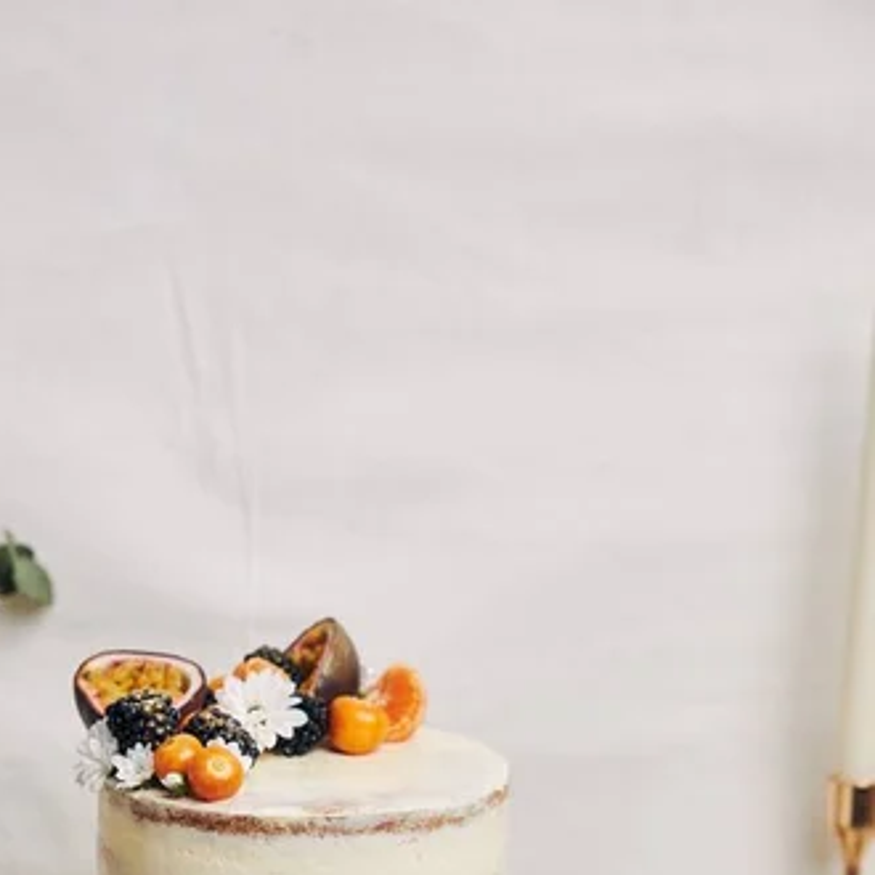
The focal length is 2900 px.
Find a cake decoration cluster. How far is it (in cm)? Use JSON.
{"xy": [234, 714], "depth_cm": 123.5}
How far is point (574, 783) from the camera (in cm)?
148.6
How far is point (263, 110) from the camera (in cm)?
140.2
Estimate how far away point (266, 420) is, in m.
1.432
